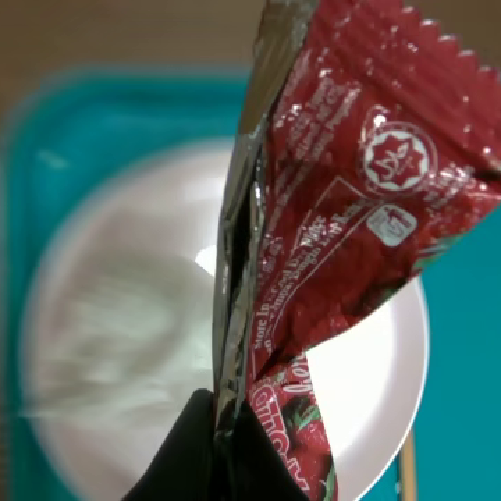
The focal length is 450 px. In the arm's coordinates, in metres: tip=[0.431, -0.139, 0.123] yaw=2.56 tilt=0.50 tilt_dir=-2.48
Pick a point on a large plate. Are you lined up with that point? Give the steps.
Large plate: at (368, 366)
Where the gripper would land: (173, 326)
Offset right in the picture ≈ 0.097 m
Offset up in the picture ≈ -0.021 m
Picture right, in the arm's axes = (cos(yaw), sin(yaw)) = (cos(2.56), sin(2.56)) = (-0.836, 0.549)
Picture up, in the arm's axes = (-sin(yaw), cos(yaw)) = (-0.549, -0.836)
Move = offset right × picture right + offset up × picture up = 0.097 × (-0.836, 0.549) + (-0.021) × (-0.549, -0.836) = (-0.070, 0.071) m
Target = tip + move = (0.431, -0.139) + (-0.070, 0.071) = (0.361, -0.068) m
Length of the move = √((-0.070)² + 0.071²) = 0.100 m
Lined up (within 0.02 m)? 0.100 ≥ 0.02, so no
